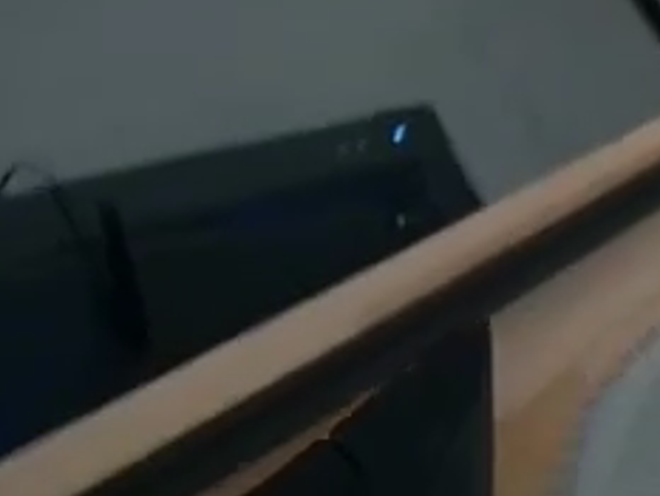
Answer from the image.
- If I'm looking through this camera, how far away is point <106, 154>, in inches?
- Approximately 51.5 in.
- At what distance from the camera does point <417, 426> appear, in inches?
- Depth: 3.1 in.
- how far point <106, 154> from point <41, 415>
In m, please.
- Just about 0.698 m.
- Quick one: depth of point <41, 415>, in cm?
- 66.1 cm or so.
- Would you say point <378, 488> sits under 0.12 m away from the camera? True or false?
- true
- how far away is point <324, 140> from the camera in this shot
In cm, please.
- 79.9 cm.
